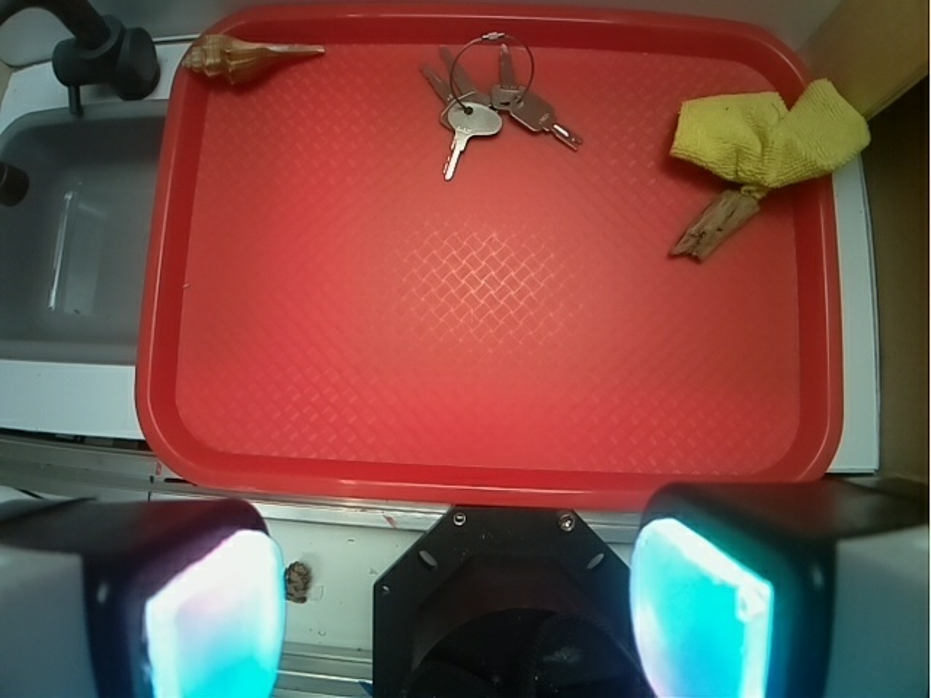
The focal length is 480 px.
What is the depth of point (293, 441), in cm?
28.0
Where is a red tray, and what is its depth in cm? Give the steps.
Pixel: (480, 377)
Opposite edges: (152, 242), (837, 266)
Size in the image = √((837 - 152)² + (266 - 242)²) = 685 px
Real size ≈ 40.9 cm
Depth = focal length × real size / size in the image = 480 × 40.9 / 685 = 28.7 cm
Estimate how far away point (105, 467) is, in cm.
30.0
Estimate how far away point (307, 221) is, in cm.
29.1
